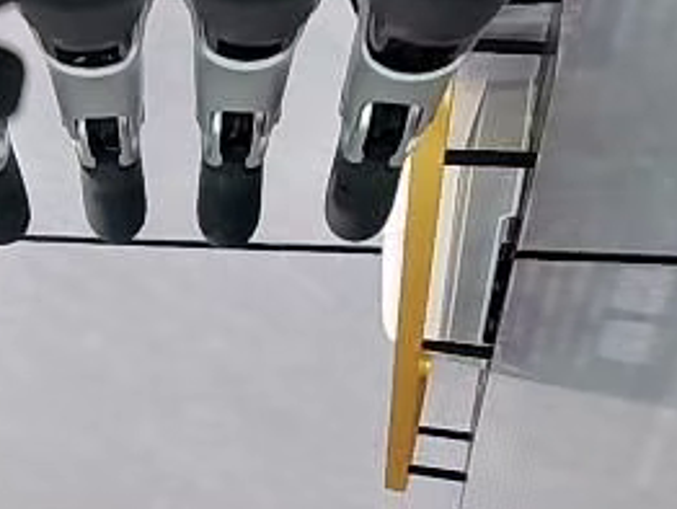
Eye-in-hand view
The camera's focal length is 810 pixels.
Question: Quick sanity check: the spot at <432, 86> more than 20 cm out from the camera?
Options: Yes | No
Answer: No

